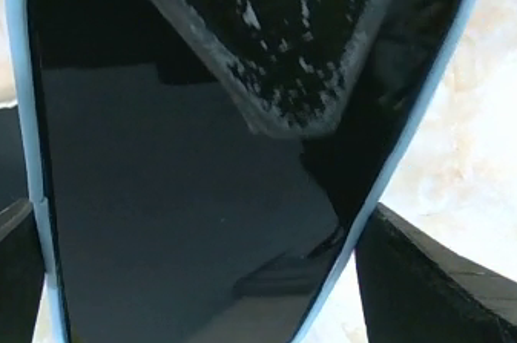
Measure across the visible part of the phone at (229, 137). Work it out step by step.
True size ~ 7.5 cm
Edges: (22, 127), (405, 147)
Size in pixels = sqrt((405 - 22)**2 + (147 - 127)**2) = 384 px
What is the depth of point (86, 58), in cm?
10.5
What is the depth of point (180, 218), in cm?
13.1
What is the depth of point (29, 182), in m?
0.13
